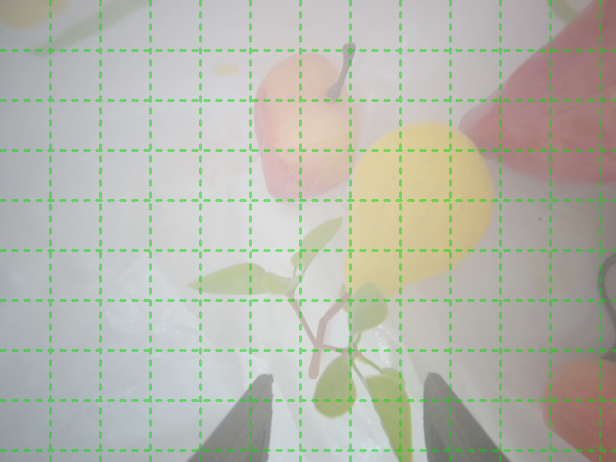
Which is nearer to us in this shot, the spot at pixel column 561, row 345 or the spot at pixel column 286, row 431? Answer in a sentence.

Checking the spot at pixel column 561, row 345 against the spot at pixel column 286, row 431, the one with less depth is the spot at pixel column 561, row 345.

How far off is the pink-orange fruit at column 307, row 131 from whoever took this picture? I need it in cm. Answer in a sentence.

The camera sees the pink-orange fruit at column 307, row 131 at a depth of 11.8 cm.

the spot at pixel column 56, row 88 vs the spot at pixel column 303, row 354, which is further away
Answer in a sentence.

Out of the spot at pixel column 56, row 88 and the spot at pixel column 303, row 354, the one further from the camera is the spot at pixel column 56, row 88.

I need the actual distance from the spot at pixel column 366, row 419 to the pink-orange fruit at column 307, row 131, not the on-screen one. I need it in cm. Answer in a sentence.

The distance from the spot at pixel column 366, row 419 to the pink-orange fruit at column 307, row 131 is 14.3 cm.

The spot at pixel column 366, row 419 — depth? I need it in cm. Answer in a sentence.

The scene depth at the spot at pixel column 366, row 419 is 13.6 cm.

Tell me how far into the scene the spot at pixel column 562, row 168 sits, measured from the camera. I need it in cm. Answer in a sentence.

The depth of the spot at pixel column 562, row 168 is 8.0 cm.

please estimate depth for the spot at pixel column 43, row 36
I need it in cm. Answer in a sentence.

From the viewpoint of this photo, the spot at pixel column 43, row 36 is 24.1 cm away.

